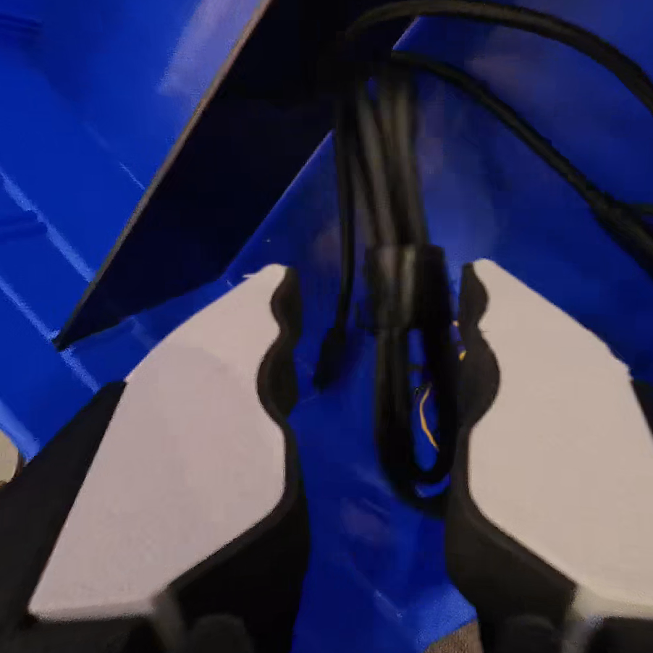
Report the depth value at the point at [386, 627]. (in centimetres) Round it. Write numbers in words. nineteen centimetres
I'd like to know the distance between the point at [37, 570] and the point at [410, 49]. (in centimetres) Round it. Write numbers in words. seventeen centimetres
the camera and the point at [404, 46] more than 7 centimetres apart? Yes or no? yes
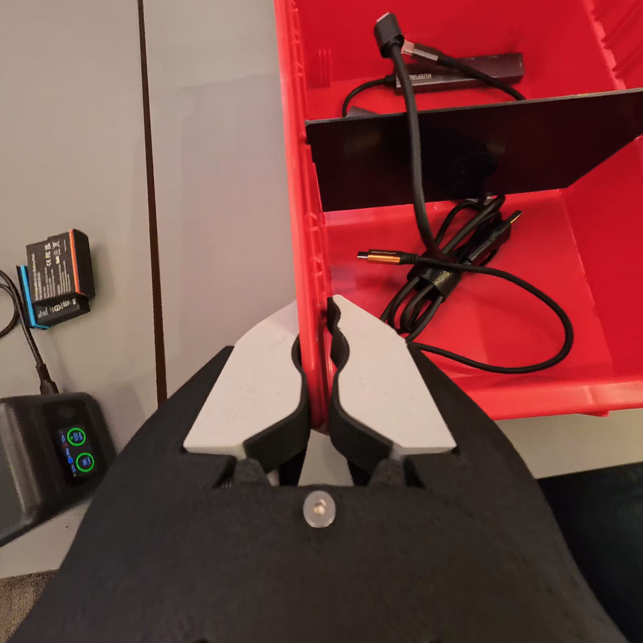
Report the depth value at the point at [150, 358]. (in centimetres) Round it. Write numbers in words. twenty-one centimetres
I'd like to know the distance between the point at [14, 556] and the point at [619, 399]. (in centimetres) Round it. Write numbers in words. thirty-nine centimetres
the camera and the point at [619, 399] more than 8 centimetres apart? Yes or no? yes
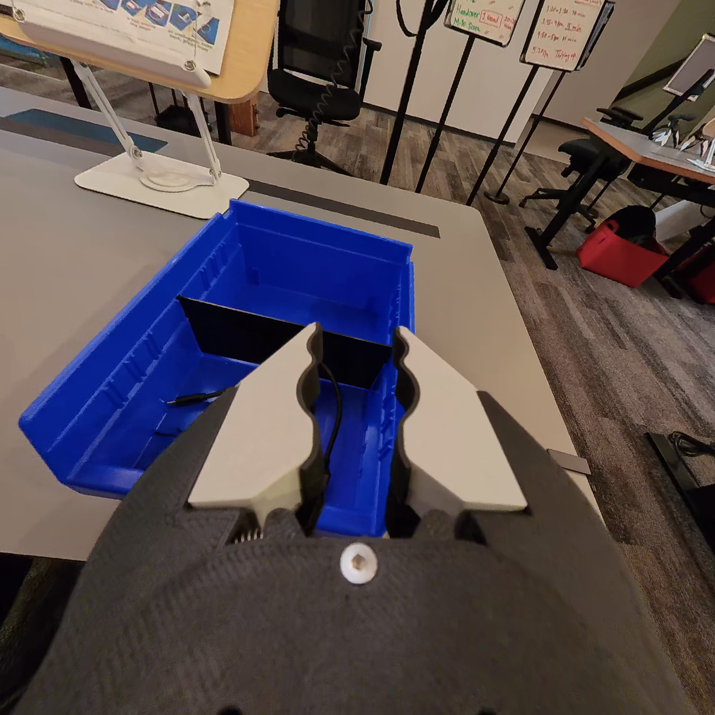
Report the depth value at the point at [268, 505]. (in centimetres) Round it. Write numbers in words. six centimetres
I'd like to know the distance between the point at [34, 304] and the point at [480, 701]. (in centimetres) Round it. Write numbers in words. forty-seven centimetres
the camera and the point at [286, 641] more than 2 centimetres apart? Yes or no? yes
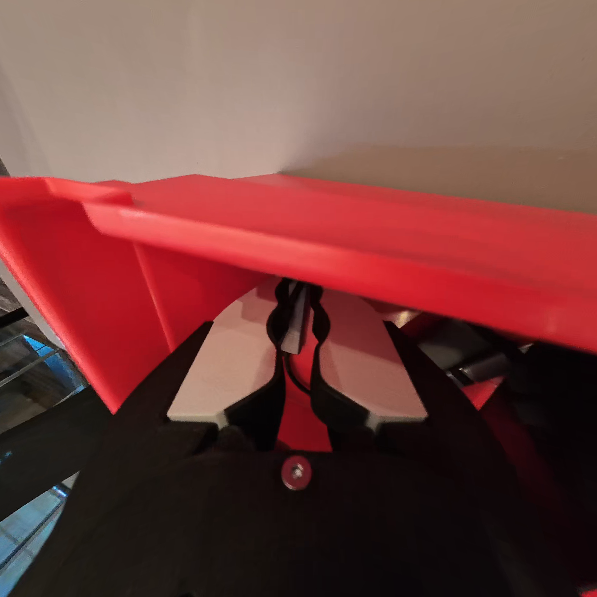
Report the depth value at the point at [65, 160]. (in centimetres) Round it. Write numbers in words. eighteen centimetres
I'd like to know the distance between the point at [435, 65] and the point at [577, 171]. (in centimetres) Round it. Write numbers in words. six centimetres
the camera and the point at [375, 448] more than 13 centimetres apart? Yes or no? no
